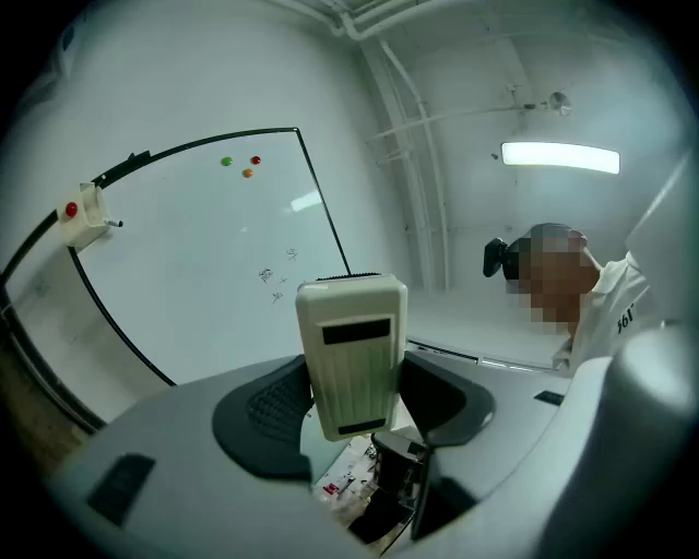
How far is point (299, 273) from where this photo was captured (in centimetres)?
66.4

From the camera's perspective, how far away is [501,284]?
1901 millimetres

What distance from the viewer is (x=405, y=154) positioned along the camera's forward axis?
1538 mm

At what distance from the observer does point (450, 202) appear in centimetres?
186.6

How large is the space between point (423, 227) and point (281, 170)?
6.477 feet

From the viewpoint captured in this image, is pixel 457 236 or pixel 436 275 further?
pixel 436 275

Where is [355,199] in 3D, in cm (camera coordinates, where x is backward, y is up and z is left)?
(-145.1, 72.9, -3.7)

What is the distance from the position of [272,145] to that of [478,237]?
242.9 centimetres

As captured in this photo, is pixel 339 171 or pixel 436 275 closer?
pixel 339 171

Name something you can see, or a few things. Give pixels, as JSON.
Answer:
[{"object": "eraser", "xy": [350, 329]}]

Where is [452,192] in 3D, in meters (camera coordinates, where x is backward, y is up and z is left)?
(-1.776, 1.082, -1.294)

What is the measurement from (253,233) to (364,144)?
5.478 ft

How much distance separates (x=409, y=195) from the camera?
2089 millimetres

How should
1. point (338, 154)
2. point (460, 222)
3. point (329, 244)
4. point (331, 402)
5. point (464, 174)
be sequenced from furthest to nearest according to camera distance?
point (460, 222) > point (464, 174) > point (338, 154) > point (329, 244) > point (331, 402)

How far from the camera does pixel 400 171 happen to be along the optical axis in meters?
1.948

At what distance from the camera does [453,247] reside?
2.155 m

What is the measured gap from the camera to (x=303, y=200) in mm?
644

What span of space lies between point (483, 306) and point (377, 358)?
107.81 inches
